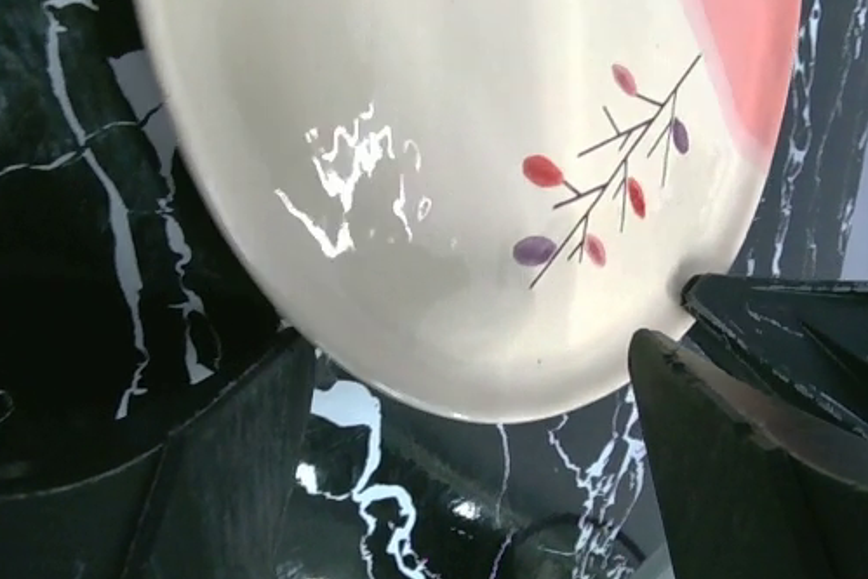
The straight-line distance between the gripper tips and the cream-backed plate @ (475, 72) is six centimetres.
